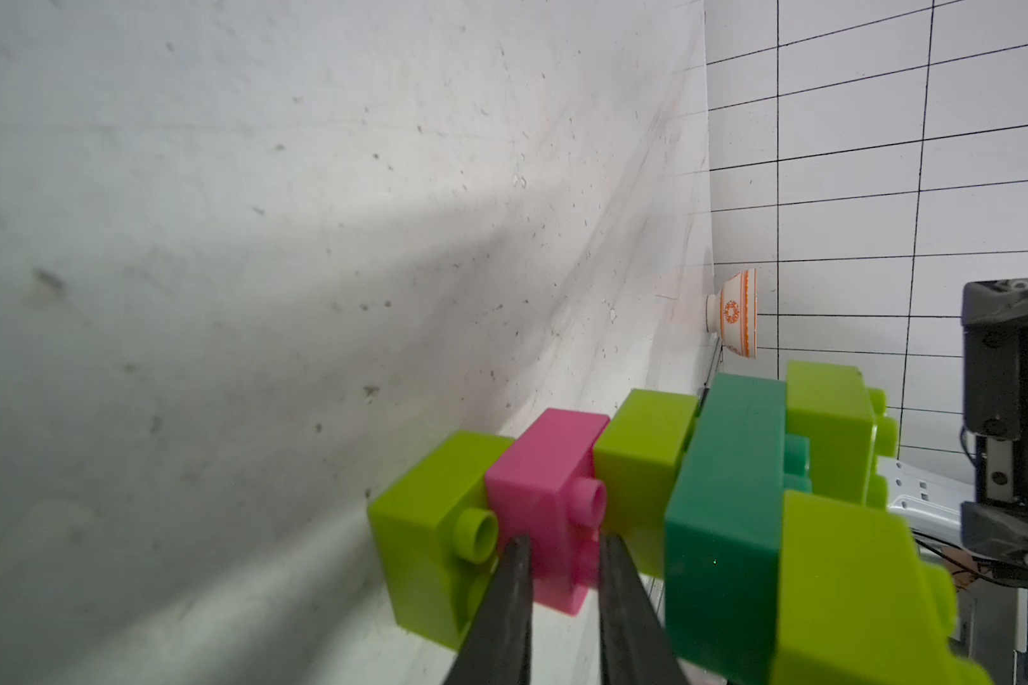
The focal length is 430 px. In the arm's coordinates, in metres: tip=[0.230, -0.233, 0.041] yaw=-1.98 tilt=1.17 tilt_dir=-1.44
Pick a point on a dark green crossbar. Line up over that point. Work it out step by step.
Dark green crossbar: at (726, 488)
Where the gripper would land: (543, 551)
Error right in the image: about 0.002 m
Error up in the image: about 0.017 m
Image right, in the arm's axes = (cos(yaw), sin(yaw)) = (cos(-1.98), sin(-1.98)) = (-0.398, -0.917)
Image up, in the arm's axes = (-sin(yaw), cos(yaw)) = (0.917, -0.398)
Move = error right * image right + error up * image up = 0.002 * (-0.398, -0.917) + 0.017 * (0.917, -0.398) = (0.015, -0.009) m
New position = tip + move = (0.230, -0.233) + (0.015, -0.009) = (0.245, -0.242) m
Length of the move = sqrt(0.015^2 + (-0.009)^2) = 0.017 m
Lined up already (within 0.02 m)? 0.017 < 0.02, so yes
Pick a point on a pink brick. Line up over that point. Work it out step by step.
Pink brick: at (547, 470)
Where the gripper would land: (543, 551)
Error right in the image: about -0.003 m
Error up in the image: about 0.017 m
Image right, in the arm's axes = (cos(yaw), sin(yaw)) = (cos(-1.98), sin(-1.98)) = (-0.398, -0.917)
Image up, in the arm's axes = (-sin(yaw), cos(yaw)) = (0.917, -0.398)
Move = error right * image right + error up * image up = -0.003 * (-0.398, -0.917) + 0.017 * (0.917, -0.398) = (0.017, -0.004) m
New position = tip + move = (0.230, -0.233) + (0.017, -0.004) = (0.247, -0.237) m
Length of the move = sqrt(0.017^2 + (-0.004)^2) = 0.017 m
Lined up already (within 0.02 m)? 0.017 < 0.02, so yes
